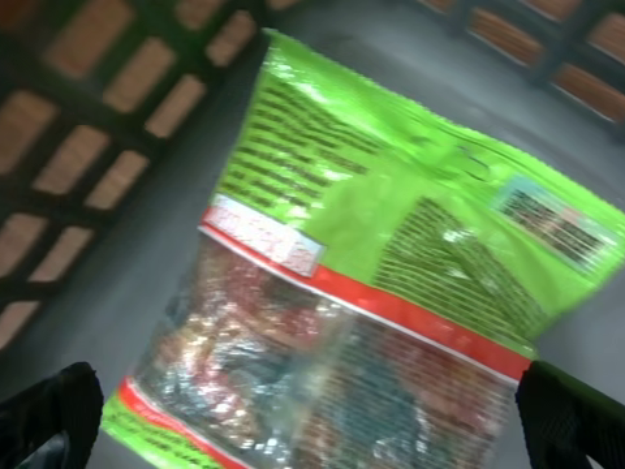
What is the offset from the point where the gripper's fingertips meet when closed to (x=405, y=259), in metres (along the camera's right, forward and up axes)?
(0.032, 0.048, 0.025)

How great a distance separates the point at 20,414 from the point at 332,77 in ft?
0.425

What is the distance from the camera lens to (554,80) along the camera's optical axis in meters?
0.145

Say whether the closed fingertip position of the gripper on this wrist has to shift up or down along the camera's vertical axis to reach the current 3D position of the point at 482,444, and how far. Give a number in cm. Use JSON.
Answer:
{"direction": "down", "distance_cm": 4.1}

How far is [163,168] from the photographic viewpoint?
177 millimetres

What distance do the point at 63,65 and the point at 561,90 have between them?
160 mm

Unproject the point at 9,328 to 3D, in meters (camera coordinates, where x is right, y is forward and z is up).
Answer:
(-0.121, 0.167, -0.038)

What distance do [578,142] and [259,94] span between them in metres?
0.120

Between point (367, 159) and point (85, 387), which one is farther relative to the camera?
point (367, 159)

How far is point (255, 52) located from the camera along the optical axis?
176 mm

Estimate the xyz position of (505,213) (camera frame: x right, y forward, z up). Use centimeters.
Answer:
(6.4, 13.9, 0.7)

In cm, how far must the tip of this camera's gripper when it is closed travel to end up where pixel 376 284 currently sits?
5.7

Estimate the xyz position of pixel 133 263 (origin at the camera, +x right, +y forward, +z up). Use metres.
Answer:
(-0.077, 0.181, -0.013)

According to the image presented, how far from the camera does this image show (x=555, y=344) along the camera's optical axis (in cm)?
15.4

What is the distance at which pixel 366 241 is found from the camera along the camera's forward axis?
0.144 meters

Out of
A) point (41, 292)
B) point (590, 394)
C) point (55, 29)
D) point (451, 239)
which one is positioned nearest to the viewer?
point (590, 394)

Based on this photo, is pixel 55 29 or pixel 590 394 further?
pixel 55 29

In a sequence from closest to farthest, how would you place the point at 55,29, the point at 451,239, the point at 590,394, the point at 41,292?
the point at 590,394 < the point at 55,29 < the point at 451,239 < the point at 41,292

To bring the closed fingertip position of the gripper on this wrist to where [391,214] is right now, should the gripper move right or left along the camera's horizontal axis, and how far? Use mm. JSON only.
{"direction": "right", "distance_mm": 27}

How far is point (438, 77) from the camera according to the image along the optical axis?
16.9 cm

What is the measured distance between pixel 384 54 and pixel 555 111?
0.226ft

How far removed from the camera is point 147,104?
0.499ft

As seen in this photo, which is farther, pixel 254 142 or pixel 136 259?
pixel 136 259

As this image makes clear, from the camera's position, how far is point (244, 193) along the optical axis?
15.1cm

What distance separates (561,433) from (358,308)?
0.240 ft

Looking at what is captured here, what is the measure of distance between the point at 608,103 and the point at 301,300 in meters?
0.120

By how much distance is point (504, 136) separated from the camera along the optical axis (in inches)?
6.47
